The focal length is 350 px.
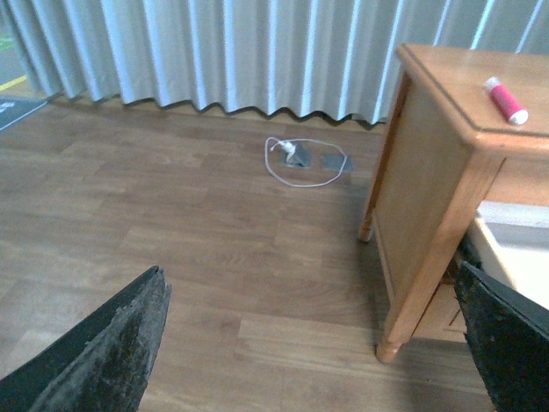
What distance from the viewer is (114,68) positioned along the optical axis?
5.128 feet

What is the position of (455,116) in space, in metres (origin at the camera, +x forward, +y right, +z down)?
(0.408, 0.211, -0.105)

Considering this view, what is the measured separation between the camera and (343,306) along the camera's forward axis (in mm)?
811

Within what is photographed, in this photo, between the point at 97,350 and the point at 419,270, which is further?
the point at 419,270

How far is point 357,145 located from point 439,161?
1025 mm

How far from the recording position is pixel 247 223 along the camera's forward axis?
1.034 meters

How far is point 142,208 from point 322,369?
0.699 meters

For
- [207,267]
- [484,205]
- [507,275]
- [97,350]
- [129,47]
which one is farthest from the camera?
[129,47]

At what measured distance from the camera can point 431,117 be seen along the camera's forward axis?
526 millimetres

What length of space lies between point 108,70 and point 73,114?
255mm

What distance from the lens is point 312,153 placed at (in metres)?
1.400

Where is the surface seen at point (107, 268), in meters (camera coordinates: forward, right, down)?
(0.869, -0.417, 0.156)

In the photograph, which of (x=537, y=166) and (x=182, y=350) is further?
(x=182, y=350)

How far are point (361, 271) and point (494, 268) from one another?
0.506 metres

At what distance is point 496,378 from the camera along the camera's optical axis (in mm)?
82

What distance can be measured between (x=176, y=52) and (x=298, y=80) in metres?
0.541

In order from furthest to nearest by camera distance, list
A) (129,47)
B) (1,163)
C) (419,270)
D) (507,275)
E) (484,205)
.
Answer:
(129,47) > (1,163) > (419,270) > (484,205) > (507,275)

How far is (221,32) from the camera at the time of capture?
1419 millimetres

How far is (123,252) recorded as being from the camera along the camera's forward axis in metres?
0.914

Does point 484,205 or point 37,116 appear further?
point 37,116

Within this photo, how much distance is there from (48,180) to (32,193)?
0.077 meters

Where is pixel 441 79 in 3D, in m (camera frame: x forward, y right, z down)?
(0.510, 0.243, -0.184)

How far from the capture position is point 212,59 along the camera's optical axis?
4.955 feet
